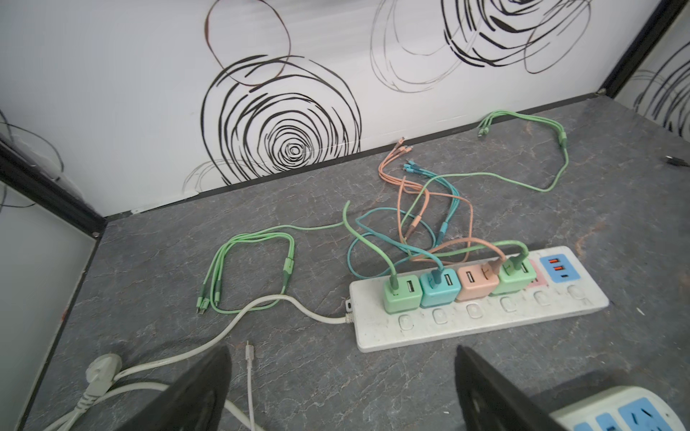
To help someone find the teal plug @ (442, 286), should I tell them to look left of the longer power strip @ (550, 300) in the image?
Yes.
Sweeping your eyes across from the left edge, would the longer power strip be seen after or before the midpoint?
After.
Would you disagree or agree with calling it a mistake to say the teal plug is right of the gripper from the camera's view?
Disagree.
